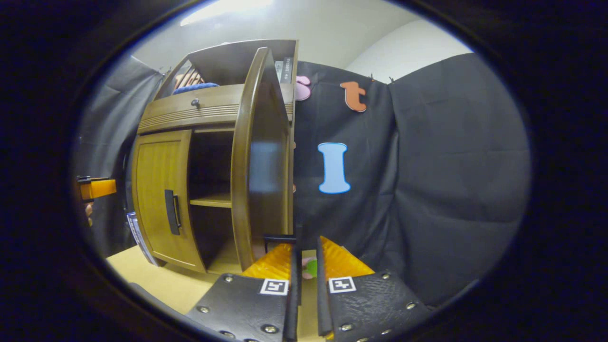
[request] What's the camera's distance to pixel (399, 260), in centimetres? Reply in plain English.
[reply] Pixel (399, 260) is at a depth of 76.3cm.
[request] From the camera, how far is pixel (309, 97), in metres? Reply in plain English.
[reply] From where the picture was taken, pixel (309, 97) is about 0.814m away.
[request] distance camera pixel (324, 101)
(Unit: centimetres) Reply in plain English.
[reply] Seen from the camera, pixel (324, 101) lies at a depth of 83.3cm.
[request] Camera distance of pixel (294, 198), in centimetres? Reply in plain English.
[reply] The distance between the lens and pixel (294, 198) is 77.6cm.
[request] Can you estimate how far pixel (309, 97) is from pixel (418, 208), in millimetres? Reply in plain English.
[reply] A string stretched from pixel (418, 208) to pixel (309, 97) would measure 1005mm.
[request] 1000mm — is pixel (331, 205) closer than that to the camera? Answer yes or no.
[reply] yes
